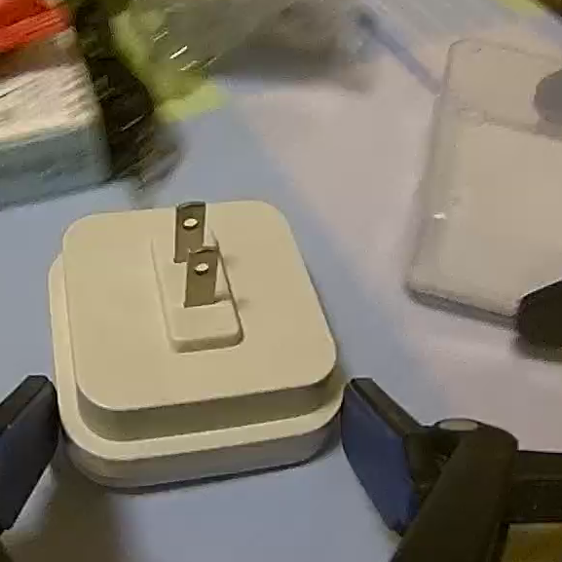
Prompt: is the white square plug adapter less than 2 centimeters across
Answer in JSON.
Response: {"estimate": false}

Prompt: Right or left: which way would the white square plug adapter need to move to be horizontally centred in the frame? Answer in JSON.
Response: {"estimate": "right"}

